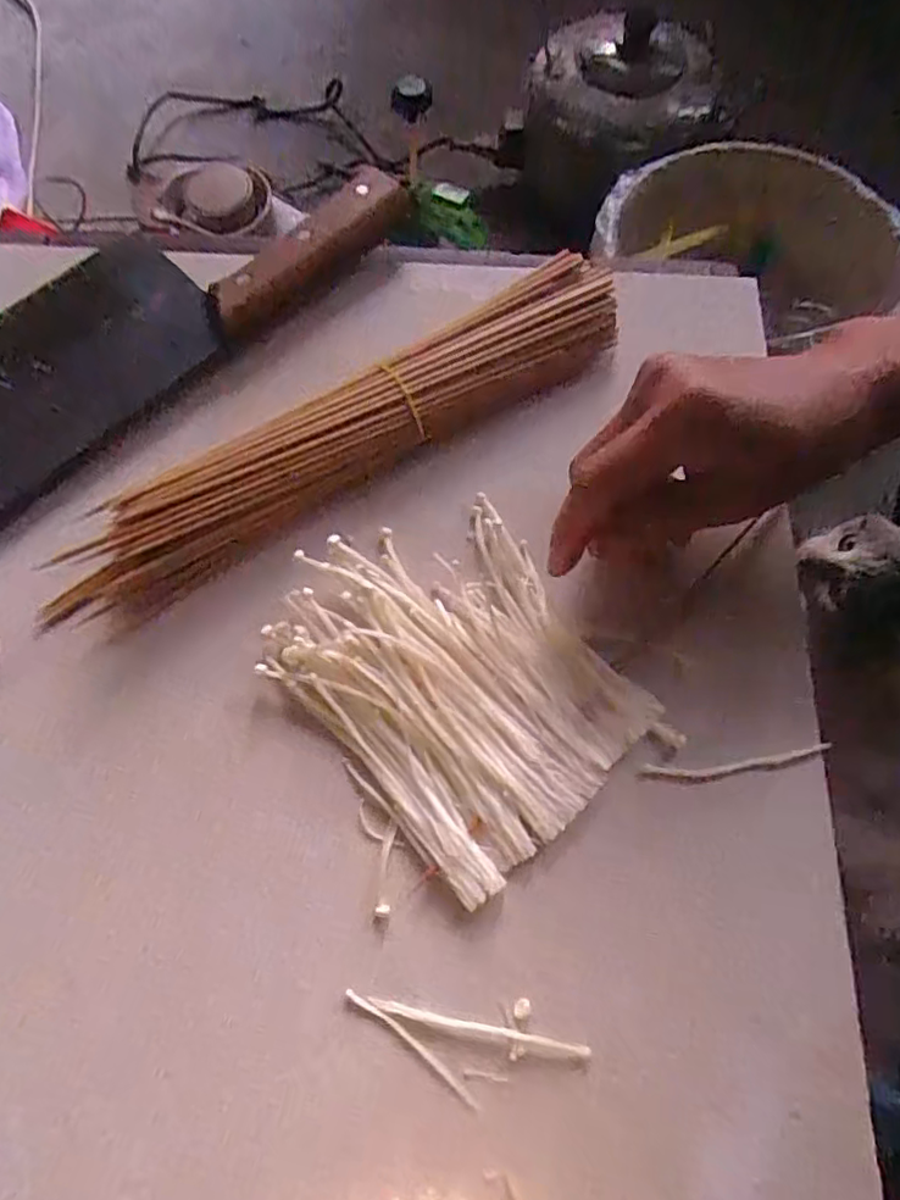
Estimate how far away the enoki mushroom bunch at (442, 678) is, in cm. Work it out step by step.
Endpoints: (329, 538), (568, 825)
Physical span ~ 15.4 cm
Apparent span = sqrt((568 - 329)**2 + (825 - 538)**2) = 373 px
Focal length ~ 720 px
Depth = focal length * physical span / apparent span = 720 * 15.4 / 373 = 29.7 cm
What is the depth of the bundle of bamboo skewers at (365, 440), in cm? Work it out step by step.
Endpoints: (43, 608), (614, 283)
Physical span ~ 29.4 cm
Apparent span = sqrt((614 - 43)**2 + (608 - 283)**2) = 657 px
Depth = focal length * physical span / apparent span = 720 * 29.4 / 657 = 32.2 cm
